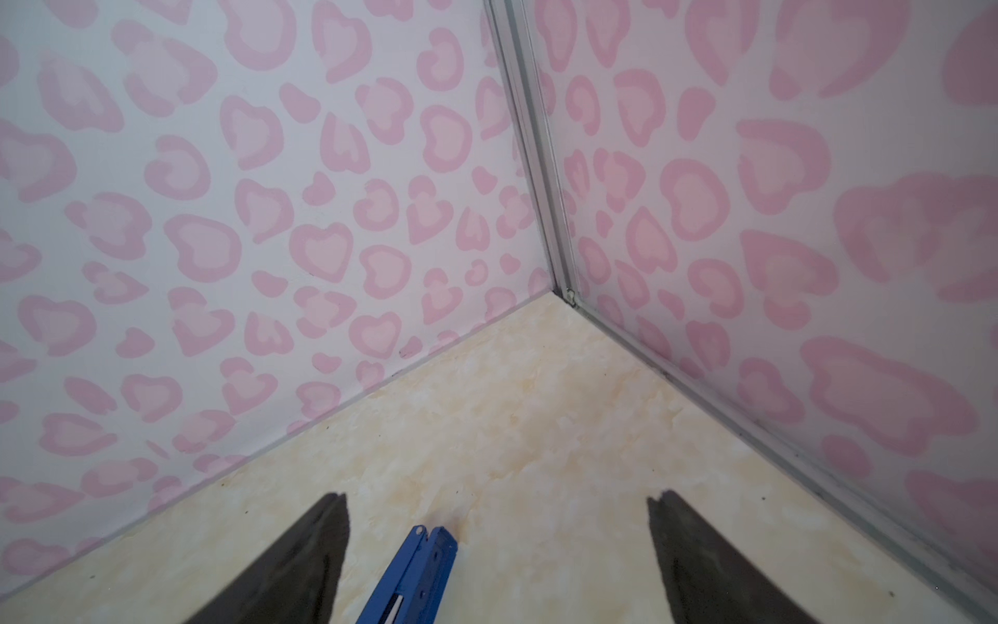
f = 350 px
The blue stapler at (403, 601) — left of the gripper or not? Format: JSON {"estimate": true}
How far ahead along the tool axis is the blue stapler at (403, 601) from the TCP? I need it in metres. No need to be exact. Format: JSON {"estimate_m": 0.08}
